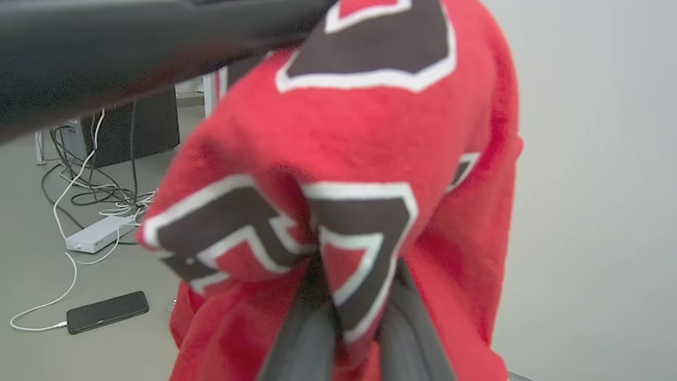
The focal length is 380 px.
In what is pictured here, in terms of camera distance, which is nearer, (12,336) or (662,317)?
(662,317)

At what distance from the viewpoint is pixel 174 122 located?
2196mm

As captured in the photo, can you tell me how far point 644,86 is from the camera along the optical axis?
0.46 m

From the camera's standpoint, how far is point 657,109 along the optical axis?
45.8 cm

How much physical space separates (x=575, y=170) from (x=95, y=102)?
598 mm

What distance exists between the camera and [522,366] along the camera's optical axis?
646 millimetres

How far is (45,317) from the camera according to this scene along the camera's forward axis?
86.7 centimetres

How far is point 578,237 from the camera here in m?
0.55

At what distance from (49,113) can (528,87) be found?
580 mm

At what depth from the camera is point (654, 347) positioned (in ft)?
1.73

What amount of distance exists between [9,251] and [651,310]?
1.55m

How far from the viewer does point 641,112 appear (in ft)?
1.54

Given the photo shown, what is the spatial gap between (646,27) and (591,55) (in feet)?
0.21

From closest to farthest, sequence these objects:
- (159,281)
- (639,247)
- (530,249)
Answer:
(639,247)
(530,249)
(159,281)

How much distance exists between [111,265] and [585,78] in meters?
1.18

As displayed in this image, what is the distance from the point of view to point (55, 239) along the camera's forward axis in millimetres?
1198

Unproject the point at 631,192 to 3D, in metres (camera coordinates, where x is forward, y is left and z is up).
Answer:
(0.495, -0.404, -0.001)

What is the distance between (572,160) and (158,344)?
2.796 ft

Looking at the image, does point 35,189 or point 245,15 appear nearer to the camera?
point 245,15

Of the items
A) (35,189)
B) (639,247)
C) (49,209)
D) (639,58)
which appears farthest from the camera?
(35,189)

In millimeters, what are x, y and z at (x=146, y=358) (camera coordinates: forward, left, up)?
(763, 388, -340)

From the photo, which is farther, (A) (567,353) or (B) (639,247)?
(A) (567,353)

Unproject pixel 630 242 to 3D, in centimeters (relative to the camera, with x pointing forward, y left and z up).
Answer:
(51.2, -41.7, -7.4)
